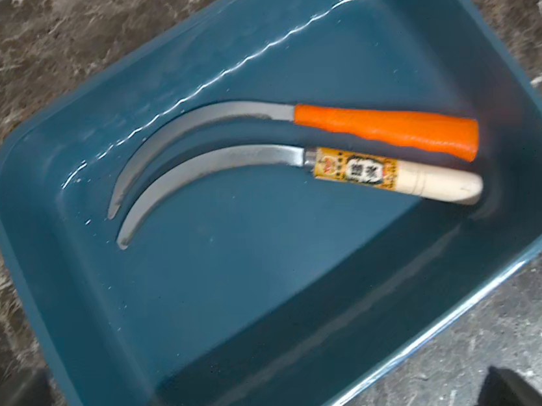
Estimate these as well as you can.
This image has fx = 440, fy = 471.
Operator: depth of the pale wood handle at 405,180
Robot: Roughly 329 millimetres.
Operator: In this image, is the dark teal storage box narrower than 100 millimetres?
Robot: no
Operator: Looking at this photo, what's the depth of the orange handle at 385,128?
Robot: Roughly 344 millimetres.
Operator: For this image, determine the depth of the dark teal storage box.
Robot: Around 329 millimetres.
Operator: How long is the dark teal storage box from one end to the other?
Robot: Probably 351 millimetres.
